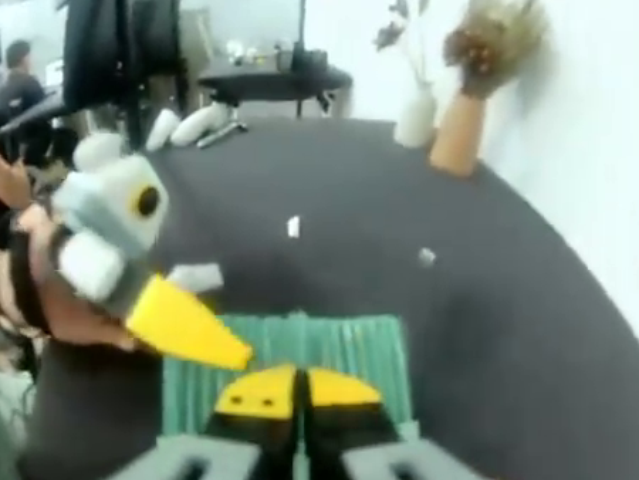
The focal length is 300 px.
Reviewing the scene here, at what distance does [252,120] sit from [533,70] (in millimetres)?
580

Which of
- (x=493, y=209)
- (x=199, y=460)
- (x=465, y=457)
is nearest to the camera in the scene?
(x=199, y=460)

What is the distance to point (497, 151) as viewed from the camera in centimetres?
50.5

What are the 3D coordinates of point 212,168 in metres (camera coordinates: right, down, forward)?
(-0.162, -0.108, 0.423)

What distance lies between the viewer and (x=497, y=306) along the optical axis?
0.261 metres

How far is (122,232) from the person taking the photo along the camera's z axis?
0.534ft

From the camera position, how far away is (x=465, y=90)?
0.397 m

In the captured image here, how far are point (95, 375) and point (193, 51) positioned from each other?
8.391ft

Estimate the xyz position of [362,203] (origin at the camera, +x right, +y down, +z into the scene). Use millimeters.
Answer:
(56, -46, 378)

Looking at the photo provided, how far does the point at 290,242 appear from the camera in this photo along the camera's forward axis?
310 millimetres

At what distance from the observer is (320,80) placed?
1.158m

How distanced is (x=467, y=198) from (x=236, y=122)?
0.441m

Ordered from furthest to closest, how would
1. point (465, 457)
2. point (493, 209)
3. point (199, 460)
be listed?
point (493, 209)
point (465, 457)
point (199, 460)

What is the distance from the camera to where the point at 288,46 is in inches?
42.48

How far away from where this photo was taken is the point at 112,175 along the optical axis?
0.500 ft

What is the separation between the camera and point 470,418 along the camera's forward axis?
174 mm

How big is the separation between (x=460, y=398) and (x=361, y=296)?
12.6cm

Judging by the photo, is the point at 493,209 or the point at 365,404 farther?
the point at 493,209

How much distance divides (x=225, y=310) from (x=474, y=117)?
451 millimetres

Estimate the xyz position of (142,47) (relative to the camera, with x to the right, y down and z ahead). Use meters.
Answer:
(-0.596, -0.653, 0.727)

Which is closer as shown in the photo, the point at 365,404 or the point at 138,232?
the point at 365,404

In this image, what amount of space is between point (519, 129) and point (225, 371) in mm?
581

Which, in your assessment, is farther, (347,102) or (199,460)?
(347,102)
